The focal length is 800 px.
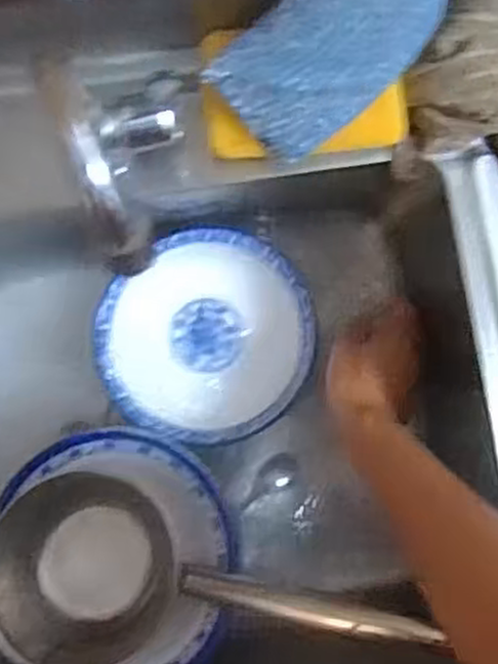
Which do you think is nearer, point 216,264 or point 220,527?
point 220,527

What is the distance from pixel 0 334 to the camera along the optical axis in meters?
0.632

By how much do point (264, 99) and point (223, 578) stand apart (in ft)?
0.999

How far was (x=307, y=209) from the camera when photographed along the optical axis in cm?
63.5

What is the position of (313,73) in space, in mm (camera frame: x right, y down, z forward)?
(34, -135, 405)

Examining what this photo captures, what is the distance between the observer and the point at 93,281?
0.628 m

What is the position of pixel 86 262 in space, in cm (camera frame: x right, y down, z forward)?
(-12.4, -5.5, 62.4)

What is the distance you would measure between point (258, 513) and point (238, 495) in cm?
2.2

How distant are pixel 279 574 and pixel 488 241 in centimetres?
31.3

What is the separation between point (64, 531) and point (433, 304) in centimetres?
31.7

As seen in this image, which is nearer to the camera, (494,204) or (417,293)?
(494,204)

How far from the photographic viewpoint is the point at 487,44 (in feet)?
1.366

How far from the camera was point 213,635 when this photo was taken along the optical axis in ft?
1.763

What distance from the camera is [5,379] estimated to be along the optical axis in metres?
0.642

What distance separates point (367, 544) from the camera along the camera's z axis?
0.615m

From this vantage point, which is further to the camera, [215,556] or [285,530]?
[285,530]

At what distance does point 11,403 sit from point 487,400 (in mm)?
370

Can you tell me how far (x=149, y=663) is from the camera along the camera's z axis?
536 millimetres

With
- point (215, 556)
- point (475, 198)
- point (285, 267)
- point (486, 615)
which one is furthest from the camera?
point (285, 267)

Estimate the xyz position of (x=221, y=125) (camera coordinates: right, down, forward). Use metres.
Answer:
(-0.014, -0.114, 0.434)

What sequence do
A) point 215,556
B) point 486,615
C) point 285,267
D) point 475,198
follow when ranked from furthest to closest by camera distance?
point 285,267, point 215,556, point 475,198, point 486,615

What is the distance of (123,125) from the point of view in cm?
41.3

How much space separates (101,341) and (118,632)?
0.195 m
